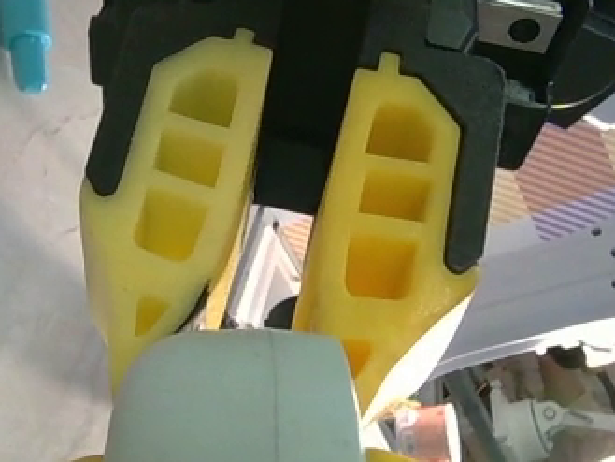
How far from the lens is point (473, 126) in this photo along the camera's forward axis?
12.6 cm

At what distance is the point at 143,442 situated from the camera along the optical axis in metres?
0.07

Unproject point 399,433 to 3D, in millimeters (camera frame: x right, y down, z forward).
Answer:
(110, 247, 920)

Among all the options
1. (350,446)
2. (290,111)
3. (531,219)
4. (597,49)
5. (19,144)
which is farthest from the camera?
(531,219)

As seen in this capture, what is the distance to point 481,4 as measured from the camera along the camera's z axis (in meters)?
0.15

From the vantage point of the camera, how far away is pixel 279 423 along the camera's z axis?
0.07 meters

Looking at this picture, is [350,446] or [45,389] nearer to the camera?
[350,446]

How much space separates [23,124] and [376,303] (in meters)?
0.42

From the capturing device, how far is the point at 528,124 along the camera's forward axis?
0.538ft

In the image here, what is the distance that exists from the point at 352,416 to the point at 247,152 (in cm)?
5.8

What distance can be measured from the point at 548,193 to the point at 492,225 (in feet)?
0.21

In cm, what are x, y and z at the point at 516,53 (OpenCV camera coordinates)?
(4.4, -3.8, 16.0)

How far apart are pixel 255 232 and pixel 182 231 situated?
2.113 feet

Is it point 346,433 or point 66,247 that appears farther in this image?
point 66,247

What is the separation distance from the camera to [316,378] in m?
0.07

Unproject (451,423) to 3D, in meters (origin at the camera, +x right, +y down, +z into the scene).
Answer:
(0.171, 0.231, 0.909)

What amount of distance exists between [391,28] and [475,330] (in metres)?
0.35

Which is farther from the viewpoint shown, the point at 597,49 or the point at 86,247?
the point at 597,49

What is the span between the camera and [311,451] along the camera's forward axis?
68 mm

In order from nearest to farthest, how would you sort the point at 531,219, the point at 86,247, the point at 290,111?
1. the point at 86,247
2. the point at 290,111
3. the point at 531,219

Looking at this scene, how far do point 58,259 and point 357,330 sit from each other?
0.38m

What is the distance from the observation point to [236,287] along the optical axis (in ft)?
2.23

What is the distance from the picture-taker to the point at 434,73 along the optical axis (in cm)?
13.0
